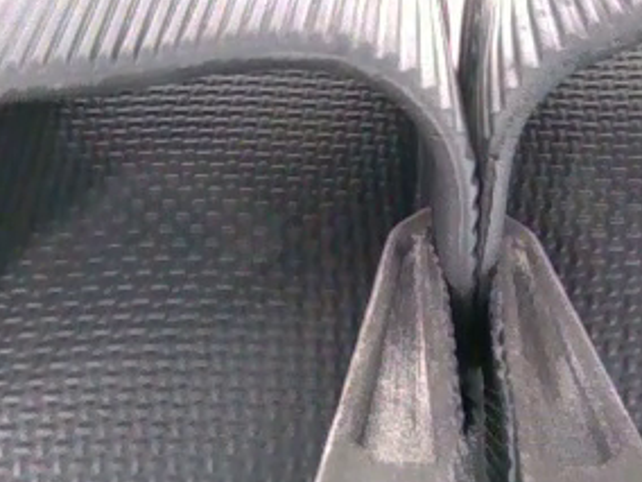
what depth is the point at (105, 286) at Roughly 0.144 m
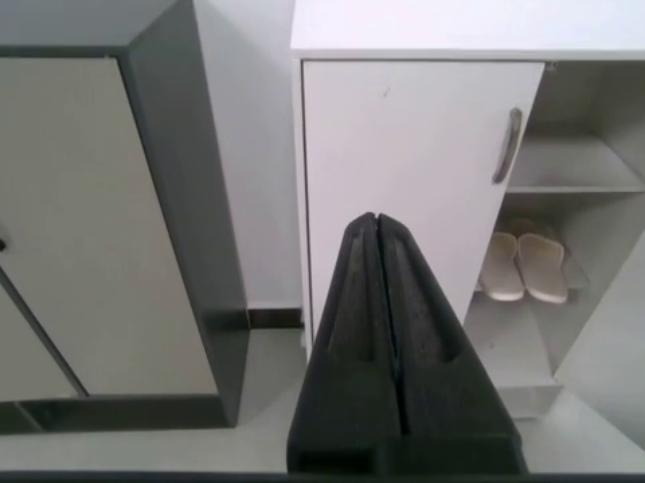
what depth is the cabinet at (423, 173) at Roughly 0.571 m
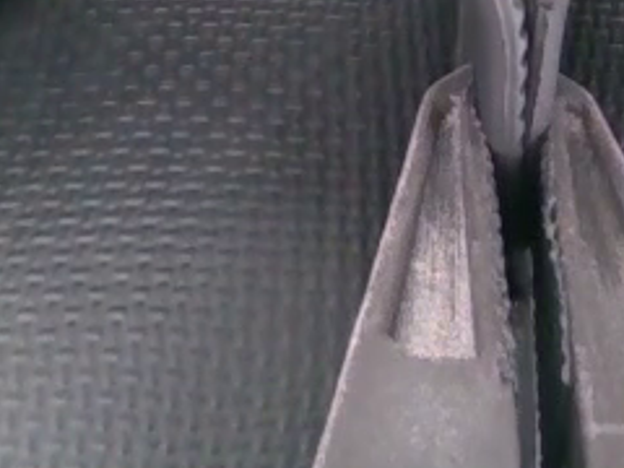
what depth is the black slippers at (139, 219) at Roughly 0.140 m
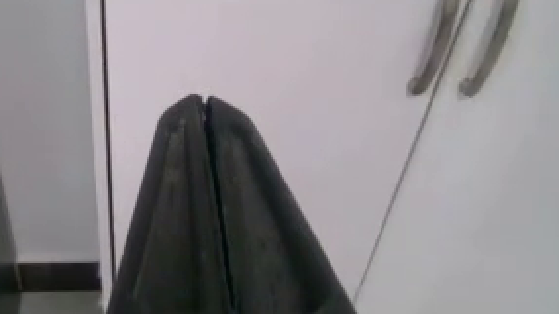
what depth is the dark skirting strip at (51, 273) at Roughly 1.102 m
